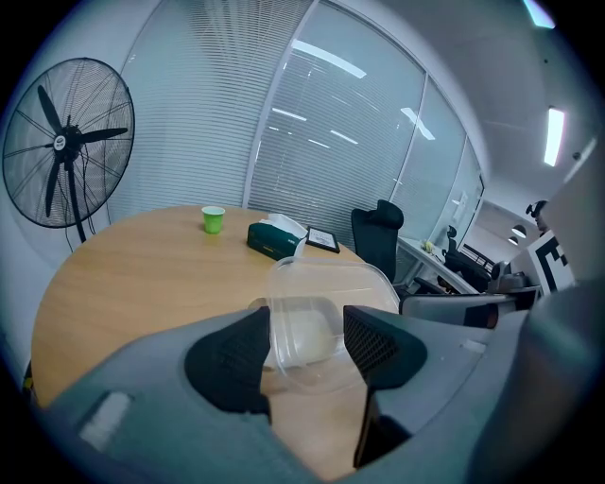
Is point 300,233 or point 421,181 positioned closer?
point 300,233

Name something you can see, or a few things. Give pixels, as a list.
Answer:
- container [317,303]

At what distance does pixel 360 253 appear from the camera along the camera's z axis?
0.870 m

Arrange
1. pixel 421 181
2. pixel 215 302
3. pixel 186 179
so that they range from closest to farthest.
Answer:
pixel 215 302
pixel 186 179
pixel 421 181

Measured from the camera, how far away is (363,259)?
88.2 cm

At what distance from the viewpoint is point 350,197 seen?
0.988 m

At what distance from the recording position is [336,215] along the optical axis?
1026 mm

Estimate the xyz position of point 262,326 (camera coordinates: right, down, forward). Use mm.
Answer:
(-25, 50, 74)

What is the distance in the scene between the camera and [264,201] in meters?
0.838

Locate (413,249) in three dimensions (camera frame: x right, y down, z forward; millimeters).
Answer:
(986, 79, 1112)

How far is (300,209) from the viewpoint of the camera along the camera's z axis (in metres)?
0.927

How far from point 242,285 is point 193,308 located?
0.361 ft

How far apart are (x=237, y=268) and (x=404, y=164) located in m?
1.374

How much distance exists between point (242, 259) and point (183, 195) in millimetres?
679

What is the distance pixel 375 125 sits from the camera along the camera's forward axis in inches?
30.22

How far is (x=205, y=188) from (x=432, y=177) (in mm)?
1971

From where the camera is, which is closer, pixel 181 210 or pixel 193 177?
pixel 181 210

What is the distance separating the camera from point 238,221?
0.561m
